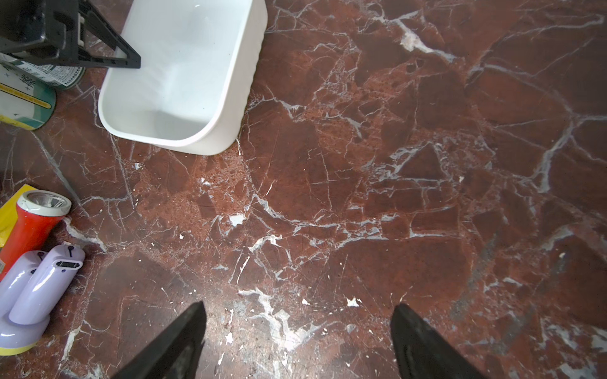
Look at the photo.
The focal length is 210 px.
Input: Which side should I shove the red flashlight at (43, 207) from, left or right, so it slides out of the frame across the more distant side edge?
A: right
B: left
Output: B
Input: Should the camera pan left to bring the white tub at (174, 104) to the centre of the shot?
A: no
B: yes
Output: B
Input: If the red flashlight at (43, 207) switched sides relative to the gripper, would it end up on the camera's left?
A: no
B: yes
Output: A
